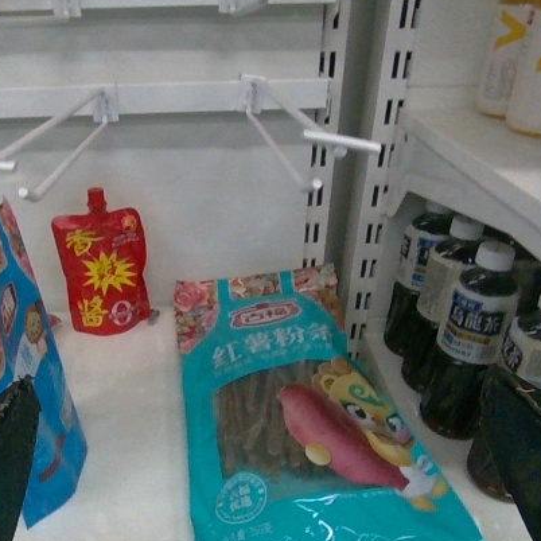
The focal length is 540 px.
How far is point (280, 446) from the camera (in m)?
0.433
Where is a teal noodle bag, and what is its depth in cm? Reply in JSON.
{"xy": [310, 421], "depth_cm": 44.3}
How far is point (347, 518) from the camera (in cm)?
37.8
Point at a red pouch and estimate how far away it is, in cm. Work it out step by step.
Location: (102, 275)
Opposite edges: (62, 270), (146, 251)
Apparent size = sqrt((146 - 62)^2 + (270 - 251)^2) = 86 px
Real size: about 9.5 cm
Distance from the camera = focal length * real size / apparent size = 540 * 9.5 / 86 = 59.7 cm
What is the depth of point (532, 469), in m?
0.087
